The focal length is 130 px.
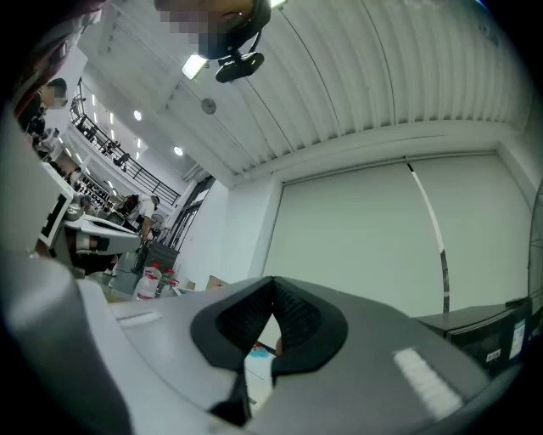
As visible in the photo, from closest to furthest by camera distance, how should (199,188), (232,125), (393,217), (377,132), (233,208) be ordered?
(393,217)
(377,132)
(232,125)
(233,208)
(199,188)

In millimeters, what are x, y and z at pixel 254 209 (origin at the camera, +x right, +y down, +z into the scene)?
(-270, -70, 1725)

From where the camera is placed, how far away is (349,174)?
54.58 inches

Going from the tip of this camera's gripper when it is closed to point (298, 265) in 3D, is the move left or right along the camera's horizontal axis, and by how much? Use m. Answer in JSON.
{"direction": "right", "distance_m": 0.247}

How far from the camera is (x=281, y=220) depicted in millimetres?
1626

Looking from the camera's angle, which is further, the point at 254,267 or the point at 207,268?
the point at 207,268

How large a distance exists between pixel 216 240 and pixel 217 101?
196.6 cm

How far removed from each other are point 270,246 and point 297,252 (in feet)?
1.210

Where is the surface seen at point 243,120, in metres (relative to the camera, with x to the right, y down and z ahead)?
(-0.417, -1.272, 1.481)

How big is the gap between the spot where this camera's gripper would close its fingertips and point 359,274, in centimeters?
112.4

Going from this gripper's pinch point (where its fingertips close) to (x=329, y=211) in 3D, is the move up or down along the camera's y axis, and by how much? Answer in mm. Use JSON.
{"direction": "up", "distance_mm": 81}

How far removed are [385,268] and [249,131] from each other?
2180mm

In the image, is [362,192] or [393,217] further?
[362,192]

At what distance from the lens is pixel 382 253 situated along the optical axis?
84.2cm

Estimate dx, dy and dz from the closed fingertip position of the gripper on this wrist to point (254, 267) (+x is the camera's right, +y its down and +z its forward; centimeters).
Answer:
(-19.9, 51.6, 121.6)

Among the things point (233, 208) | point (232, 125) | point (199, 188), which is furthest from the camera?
point (199, 188)

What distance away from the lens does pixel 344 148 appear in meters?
1.313

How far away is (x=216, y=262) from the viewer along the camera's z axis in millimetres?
1604

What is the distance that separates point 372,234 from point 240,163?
7.255ft

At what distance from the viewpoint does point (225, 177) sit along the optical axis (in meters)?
2.329

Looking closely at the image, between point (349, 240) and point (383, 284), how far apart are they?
1.528 feet

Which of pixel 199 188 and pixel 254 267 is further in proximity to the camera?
pixel 199 188

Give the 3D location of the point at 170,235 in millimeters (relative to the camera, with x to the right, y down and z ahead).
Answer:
(-4089, 842, 4267)

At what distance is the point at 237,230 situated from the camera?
5.535ft

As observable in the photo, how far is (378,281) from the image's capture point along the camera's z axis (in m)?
0.761

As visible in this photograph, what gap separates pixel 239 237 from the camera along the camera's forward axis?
1595 millimetres

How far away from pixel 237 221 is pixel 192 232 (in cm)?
163.5
